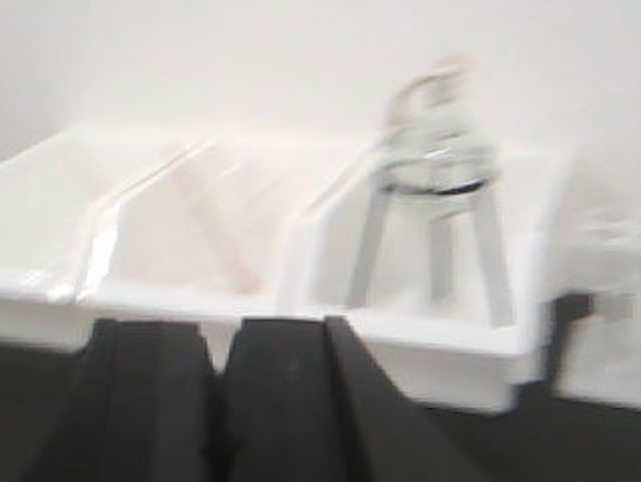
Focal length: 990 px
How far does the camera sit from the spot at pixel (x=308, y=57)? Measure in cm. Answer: About 85.1 centimetres.
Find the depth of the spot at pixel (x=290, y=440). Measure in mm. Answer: About 96 millimetres.
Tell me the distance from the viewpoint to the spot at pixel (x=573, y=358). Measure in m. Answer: About 0.722 metres.
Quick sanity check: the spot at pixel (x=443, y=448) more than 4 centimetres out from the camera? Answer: Yep.
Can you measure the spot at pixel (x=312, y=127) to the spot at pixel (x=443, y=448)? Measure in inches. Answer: About 31.0 inches.
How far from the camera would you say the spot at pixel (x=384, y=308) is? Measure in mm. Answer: About 795 millimetres.
